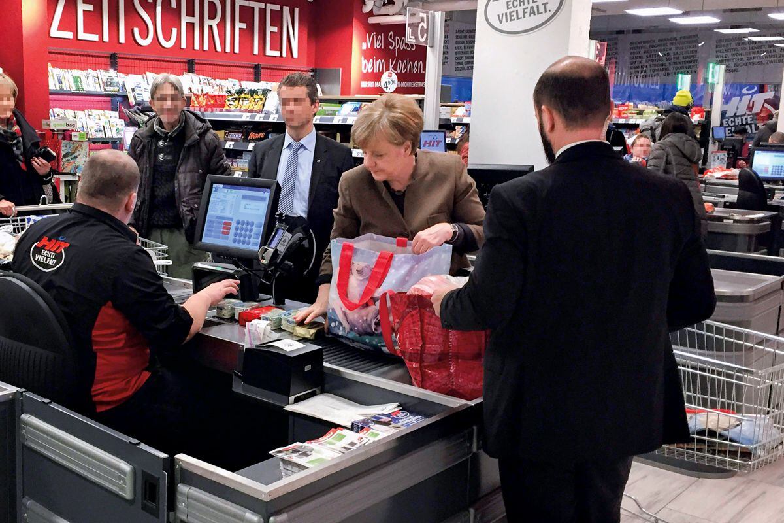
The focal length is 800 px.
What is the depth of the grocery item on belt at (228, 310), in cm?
282.4
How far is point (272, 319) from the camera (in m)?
2.604
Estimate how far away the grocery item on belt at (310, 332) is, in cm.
253.7
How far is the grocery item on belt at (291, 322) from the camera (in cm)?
258.6
